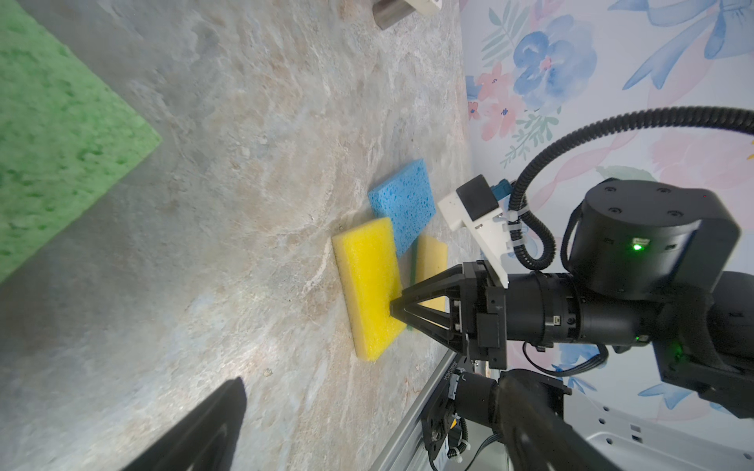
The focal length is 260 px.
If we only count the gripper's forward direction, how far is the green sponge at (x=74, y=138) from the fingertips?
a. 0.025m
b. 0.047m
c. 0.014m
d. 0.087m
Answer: b.
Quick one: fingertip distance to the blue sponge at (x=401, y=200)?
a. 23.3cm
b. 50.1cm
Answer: a.
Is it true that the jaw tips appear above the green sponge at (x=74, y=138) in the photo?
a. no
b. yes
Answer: a.
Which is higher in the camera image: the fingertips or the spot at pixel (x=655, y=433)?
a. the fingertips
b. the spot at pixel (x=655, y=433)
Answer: a.
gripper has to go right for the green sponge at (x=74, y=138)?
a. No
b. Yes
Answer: a.
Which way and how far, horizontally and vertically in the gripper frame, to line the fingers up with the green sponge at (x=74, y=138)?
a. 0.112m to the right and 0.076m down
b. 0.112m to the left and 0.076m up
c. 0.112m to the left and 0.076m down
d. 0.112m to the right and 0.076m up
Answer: b.
